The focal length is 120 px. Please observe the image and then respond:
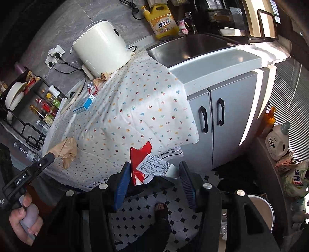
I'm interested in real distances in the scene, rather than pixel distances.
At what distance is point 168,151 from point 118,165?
0.176 meters

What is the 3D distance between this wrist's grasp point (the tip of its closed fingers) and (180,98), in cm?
16.2

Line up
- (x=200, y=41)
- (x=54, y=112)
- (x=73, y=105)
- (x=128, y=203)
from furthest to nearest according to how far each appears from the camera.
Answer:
1. (x=128, y=203)
2. (x=54, y=112)
3. (x=73, y=105)
4. (x=200, y=41)

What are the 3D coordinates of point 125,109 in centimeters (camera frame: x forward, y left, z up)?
(25.4, 6.4, 5.1)

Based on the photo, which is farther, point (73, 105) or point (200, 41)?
point (73, 105)

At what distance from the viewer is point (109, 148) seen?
311 mm

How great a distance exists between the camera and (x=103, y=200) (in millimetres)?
62

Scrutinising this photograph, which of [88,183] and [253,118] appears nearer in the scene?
[253,118]

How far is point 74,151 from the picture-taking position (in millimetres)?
204

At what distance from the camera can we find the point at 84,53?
0.363 metres

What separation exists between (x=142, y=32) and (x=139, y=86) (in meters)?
0.543

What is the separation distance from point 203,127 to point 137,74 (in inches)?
10.50

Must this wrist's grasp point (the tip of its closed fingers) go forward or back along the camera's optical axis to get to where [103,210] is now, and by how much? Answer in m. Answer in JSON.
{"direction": "back", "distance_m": 0.076}

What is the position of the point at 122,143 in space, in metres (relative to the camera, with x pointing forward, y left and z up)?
(0.300, 0.082, -0.027)

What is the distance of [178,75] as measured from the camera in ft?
0.818

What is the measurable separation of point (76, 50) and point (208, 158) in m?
0.858

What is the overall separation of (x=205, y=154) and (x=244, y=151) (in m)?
0.478

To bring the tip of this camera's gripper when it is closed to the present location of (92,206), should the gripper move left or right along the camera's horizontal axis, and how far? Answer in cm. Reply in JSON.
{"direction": "left", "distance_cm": 3.8}

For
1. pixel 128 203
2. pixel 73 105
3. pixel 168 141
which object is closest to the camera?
pixel 168 141

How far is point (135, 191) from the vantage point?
76.6 cm

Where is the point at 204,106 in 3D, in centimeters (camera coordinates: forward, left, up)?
(30.1, -13.7, 7.1)

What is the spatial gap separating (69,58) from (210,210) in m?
0.920

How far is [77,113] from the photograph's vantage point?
16.20 inches

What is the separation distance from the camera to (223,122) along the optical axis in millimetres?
347

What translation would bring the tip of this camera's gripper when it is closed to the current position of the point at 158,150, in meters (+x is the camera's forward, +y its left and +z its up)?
(0.217, -0.013, -0.015)

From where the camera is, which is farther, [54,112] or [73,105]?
[54,112]

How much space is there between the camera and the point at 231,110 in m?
0.332
